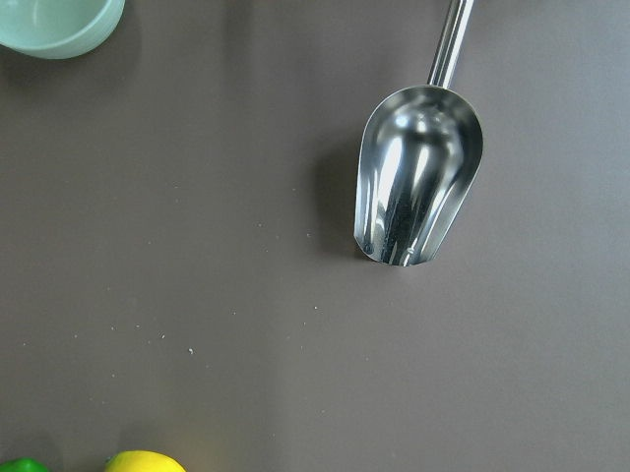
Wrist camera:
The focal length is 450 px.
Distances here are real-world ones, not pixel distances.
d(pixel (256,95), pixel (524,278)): 11 inches
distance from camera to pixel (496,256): 15 inches
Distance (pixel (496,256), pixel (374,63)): 8 inches
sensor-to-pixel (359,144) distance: 16 inches
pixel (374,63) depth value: 16 inches
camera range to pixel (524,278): 15 inches
